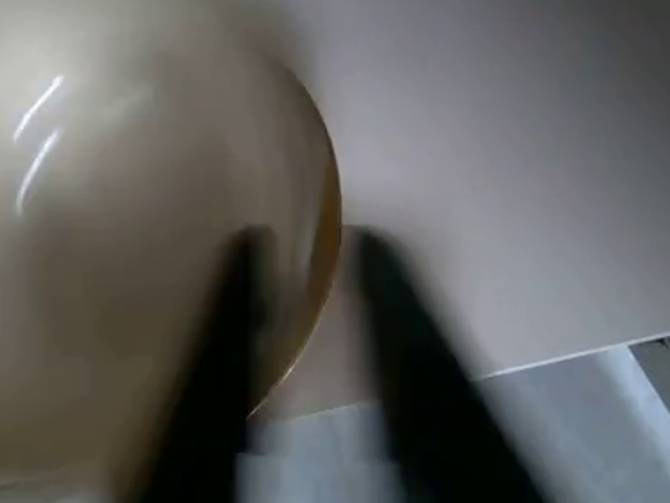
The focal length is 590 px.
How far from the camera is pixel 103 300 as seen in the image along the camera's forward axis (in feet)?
0.55

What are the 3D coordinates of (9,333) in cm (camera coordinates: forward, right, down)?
(16.3, -9.7, 2.4)

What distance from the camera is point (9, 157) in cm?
16.5

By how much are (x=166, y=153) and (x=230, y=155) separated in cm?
1.9

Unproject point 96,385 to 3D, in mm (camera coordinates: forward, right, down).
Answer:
(161, -69, 39)

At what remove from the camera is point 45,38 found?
5.93 inches

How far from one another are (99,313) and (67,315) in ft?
0.03

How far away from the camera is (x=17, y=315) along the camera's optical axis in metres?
0.17

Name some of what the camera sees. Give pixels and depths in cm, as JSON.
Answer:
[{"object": "bowl", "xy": [17, 259], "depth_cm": 16.8}]

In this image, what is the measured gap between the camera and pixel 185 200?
0.16m

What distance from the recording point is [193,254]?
163 mm

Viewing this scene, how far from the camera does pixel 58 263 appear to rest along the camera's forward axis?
170mm

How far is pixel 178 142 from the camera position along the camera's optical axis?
0.16 meters
